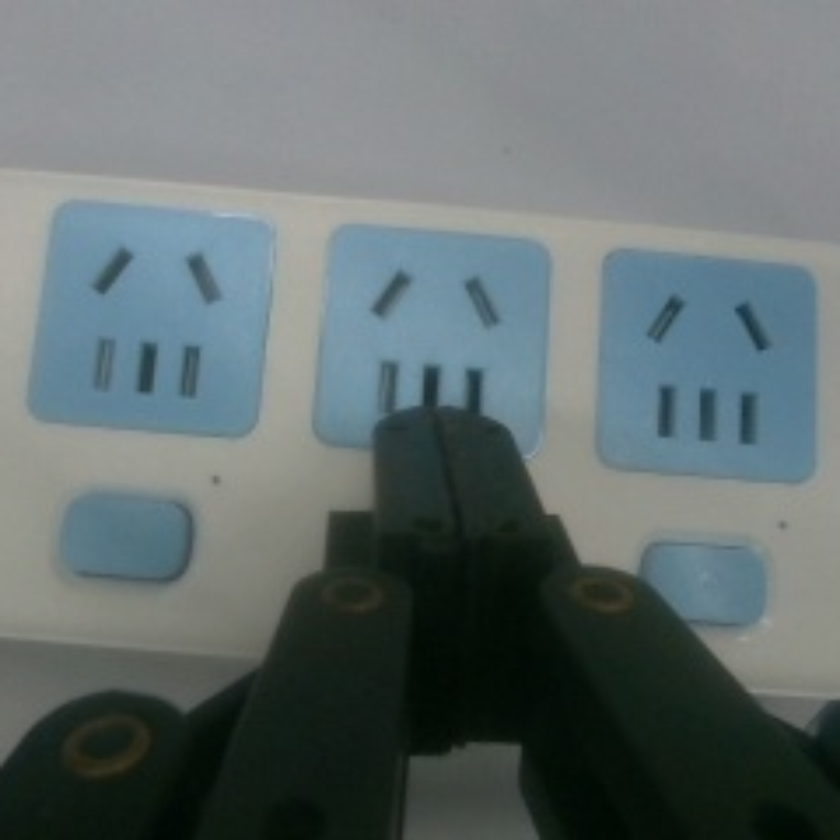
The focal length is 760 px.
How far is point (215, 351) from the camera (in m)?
0.111
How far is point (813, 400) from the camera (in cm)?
11.4
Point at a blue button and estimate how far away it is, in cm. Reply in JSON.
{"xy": [127, 533], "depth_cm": 10.3}
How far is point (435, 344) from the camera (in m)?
0.113
